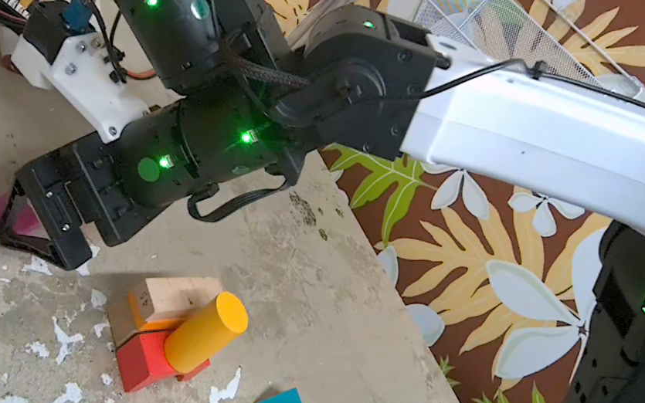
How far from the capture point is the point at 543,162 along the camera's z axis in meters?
0.280

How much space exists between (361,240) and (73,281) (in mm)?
525

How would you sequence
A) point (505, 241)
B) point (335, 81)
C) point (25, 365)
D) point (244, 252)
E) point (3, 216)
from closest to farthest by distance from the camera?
point (335, 81) < point (25, 365) < point (3, 216) < point (244, 252) < point (505, 241)

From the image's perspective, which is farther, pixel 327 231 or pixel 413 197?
pixel 413 197

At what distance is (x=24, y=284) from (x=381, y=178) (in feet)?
2.243

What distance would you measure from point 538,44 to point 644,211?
594 mm

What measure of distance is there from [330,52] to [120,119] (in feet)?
0.498

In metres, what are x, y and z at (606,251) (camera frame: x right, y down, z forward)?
(0.196, 0.032, 0.382)

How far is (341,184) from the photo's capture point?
98.7 centimetres

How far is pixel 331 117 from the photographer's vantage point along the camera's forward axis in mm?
258

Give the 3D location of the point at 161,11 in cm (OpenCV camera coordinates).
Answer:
(-8.1, -8.9, 25.1)

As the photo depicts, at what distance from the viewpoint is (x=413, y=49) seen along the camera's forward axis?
25.1 centimetres

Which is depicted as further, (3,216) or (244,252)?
(244,252)

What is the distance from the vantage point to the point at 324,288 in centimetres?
66.2

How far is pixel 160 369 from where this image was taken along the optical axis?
1.166ft

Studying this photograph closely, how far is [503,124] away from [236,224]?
375 mm

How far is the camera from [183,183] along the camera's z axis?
311 mm

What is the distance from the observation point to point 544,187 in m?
0.288

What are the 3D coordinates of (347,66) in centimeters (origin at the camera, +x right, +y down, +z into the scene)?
(1.1, -6.0, 24.8)

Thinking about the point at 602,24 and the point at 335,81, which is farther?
the point at 602,24

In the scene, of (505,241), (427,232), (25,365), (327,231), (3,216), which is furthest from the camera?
(427,232)

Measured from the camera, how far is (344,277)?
2.357 feet

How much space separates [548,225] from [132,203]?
65.0 centimetres
